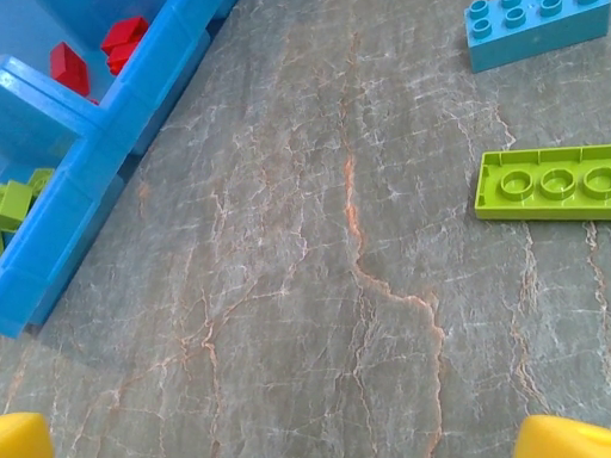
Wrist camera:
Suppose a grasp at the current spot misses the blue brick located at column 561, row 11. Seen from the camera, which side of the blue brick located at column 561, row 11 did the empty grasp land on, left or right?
Left

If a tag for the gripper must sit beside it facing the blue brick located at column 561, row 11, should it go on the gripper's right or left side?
Right

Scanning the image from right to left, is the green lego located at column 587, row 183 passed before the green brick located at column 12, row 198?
Yes

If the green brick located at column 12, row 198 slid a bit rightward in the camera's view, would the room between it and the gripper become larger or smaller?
Smaller

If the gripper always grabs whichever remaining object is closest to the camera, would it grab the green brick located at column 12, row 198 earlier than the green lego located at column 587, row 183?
No

